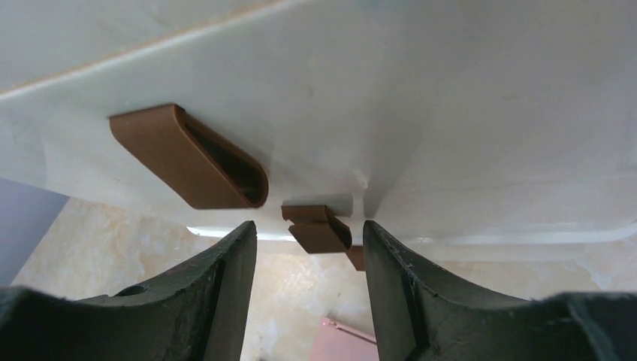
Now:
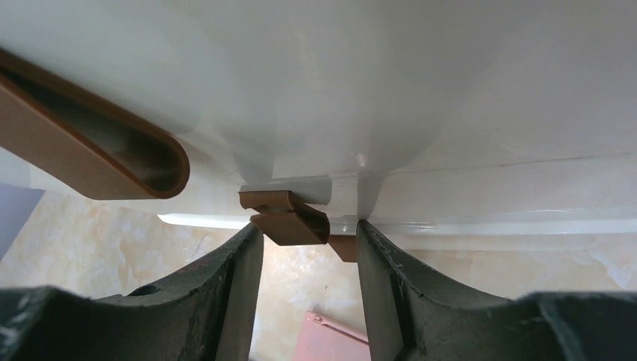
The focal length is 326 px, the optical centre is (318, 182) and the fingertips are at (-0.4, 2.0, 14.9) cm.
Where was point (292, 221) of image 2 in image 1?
[323, 231]
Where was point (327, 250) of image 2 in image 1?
[340, 260]
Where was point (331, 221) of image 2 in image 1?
[352, 232]
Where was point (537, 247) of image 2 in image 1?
[530, 256]
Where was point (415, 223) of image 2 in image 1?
[421, 236]
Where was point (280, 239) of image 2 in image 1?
[310, 247]
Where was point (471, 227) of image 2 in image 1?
[470, 238]
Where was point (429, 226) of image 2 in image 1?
[433, 238]
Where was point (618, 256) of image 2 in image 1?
[601, 263]
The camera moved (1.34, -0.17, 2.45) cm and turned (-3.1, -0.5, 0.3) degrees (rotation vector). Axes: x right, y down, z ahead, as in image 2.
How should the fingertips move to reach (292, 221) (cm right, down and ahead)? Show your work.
Same point in image 1: (323, 231)
Lens distortion: small
Without the rotation = (323, 231) rotated by (3.1, 0.5, -0.3) degrees = (326, 213)
Disparity in x = 326 - 292 = 34 px
Pixels from centre = 326 - 318 = 8 px
Depth = (focal length × move right - pixels from centre × move ahead) / disparity = (326 × 1.34 - 8 × 2.45) / 34 = (436.84 - 19.6) / 34 = 417.24 / 34 = 12.3 cm
Right of the camera = (x - centre x) × depth / focal length = (292 - 318) × 12.3 / 326 = -1.0 cm
Down from the camera = (y - centre y) × depth / focal length = (221 - 182) × 12.3 / 326 = 1.5 cm
From the fingertips = (right, down, depth) - fingertips = (-1.0, 1.5, 12.3) - (-0.4, 2.0, 14.9) = (-0.6, -0.5, -2.6) cm
Between the fingers? no
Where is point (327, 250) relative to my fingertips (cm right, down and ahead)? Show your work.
Same point in image 1: (340, 260)
Lens distortion: small
Without the rotation = (340, 260) rotated by (3.1, 0.5, -0.3) degrees = (343, 241)
Disparity in x = 343 - 327 = 16 px
Pixels from centre = 343 - 318 = 25 px
Depth = (focal length × move right - pixels from centre × move ahead) / disparity = (326 × 1.34 - 25 × 2.45) / 16 = (436.84 - 61.25) / 16 = 375.59 / 16 = 23.5 cm
Right of the camera = (x - centre x) × depth / focal length = (327 - 318) × 23.5 / 326 = 0.6 cm
Down from the camera = (y - centre y) × depth / focal length = (250 - 182) × 23.5 / 326 = 4.9 cm
From the fingertips = (right, down, depth) - fingertips = (0.6, 4.9, 23.5) - (-0.4, 2.0, 14.9) = (1.0, 2.9, 8.6) cm
Between the fingers? no
